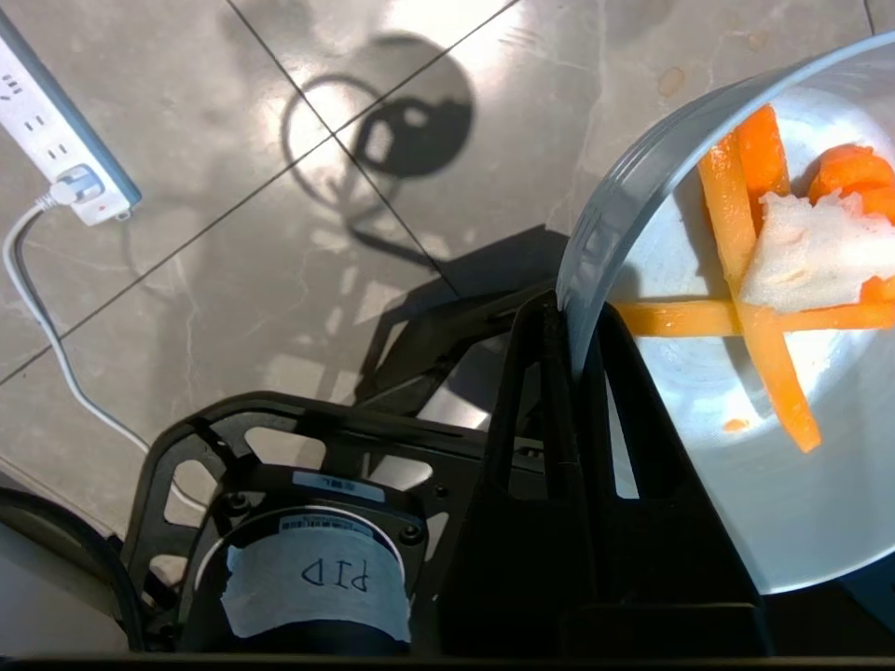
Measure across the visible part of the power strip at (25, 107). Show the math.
Actual span ≈ 6.4 cm
Edges: (3, 126), (57, 83)
Span in the image = √((57 − 3)² + (126 − 83)²) = 69 px
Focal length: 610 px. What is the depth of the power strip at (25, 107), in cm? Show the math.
Distance from the camera = focal length × actual span / span in the image = 610 × 6.4 / 69 = 56.6 cm
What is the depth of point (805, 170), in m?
0.136
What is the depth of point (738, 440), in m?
0.162
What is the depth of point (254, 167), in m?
0.674
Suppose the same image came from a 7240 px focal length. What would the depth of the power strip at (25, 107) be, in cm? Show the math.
Distance from the camera = focal length × actual span / span in the image = 7240 × 6.4 / 69 = 671.5 cm
